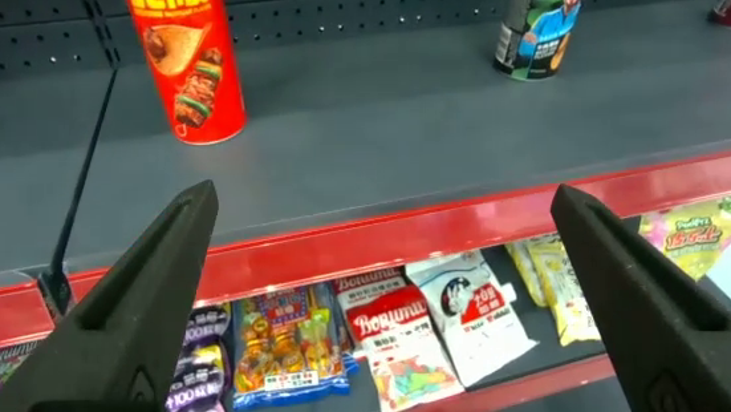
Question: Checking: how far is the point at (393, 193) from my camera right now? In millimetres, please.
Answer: 317 millimetres.

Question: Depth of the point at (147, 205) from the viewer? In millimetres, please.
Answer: 314 millimetres.

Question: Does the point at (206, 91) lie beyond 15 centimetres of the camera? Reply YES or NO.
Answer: YES.

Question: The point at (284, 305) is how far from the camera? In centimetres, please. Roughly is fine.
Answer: 68 centimetres.

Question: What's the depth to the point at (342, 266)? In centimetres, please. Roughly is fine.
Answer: 31 centimetres.

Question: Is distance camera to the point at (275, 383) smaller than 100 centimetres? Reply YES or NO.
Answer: YES.

